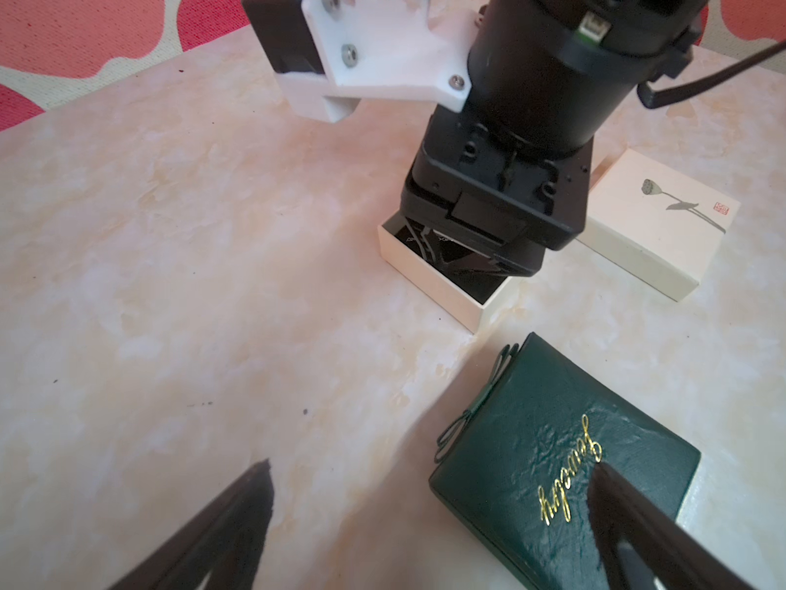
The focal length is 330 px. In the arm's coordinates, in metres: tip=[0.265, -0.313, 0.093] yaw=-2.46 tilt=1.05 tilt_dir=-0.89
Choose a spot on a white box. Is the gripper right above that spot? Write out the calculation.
White box: at (659, 220)
Going straight down, the gripper lands at: (431, 487)
Error right in the image ≈ 0.156 m
Error up in the image ≈ 0.150 m
Image right, in the arm's axes = (cos(yaw), sin(yaw)) = (cos(-2.46), sin(-2.46)) = (-0.777, -0.630)
Image up, in the arm's axes = (-sin(yaw), cos(yaw)) = (0.630, -0.777)
Move = error right · image right + error up · image up = 0.156 · (-0.777, -0.630) + 0.150 · (0.630, -0.777) = (-0.027, -0.215) m
Target = tip + move = (0.265, -0.313) + (-0.027, -0.215) = (0.238, -0.528) m
Length of the move = √((-0.027)² + (-0.215)²) = 0.217 m
Lined up (within 0.02 m)? 0.217 ≥ 0.02, so no
